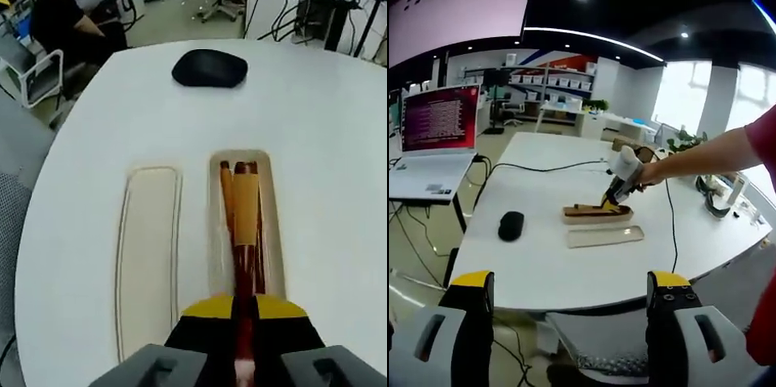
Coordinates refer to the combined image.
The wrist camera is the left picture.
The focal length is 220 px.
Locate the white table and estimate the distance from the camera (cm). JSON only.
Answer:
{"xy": [362, 217], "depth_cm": 15.1}

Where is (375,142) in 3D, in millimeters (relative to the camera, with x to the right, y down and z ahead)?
(206, -63, 180)

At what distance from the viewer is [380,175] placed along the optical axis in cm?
16.3

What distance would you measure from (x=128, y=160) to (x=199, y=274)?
0.446ft

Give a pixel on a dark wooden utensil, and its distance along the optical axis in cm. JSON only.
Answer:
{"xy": [241, 258], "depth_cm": 12.4}

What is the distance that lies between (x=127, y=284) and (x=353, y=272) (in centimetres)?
19.1

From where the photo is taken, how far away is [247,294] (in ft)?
0.361

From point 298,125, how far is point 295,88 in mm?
70

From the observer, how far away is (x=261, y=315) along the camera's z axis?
76 millimetres

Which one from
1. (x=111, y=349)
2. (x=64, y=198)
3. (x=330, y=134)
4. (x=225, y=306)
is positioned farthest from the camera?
(x=64, y=198)

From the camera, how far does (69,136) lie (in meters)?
0.263

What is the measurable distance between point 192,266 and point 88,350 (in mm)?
137

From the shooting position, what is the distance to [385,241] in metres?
0.136

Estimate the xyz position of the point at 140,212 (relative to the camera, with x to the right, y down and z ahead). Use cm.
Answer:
(-4.8, 1.7, 19.1)

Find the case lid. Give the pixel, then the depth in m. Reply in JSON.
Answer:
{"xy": [147, 258], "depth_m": 0.172}

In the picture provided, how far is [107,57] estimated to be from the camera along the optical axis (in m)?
1.254

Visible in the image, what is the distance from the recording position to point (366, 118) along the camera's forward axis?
7.74 inches

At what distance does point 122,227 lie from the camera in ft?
0.617

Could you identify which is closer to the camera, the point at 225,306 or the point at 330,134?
the point at 225,306

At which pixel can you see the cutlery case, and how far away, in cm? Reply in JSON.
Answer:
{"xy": [273, 228], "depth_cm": 16.0}

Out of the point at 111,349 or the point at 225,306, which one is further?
the point at 111,349
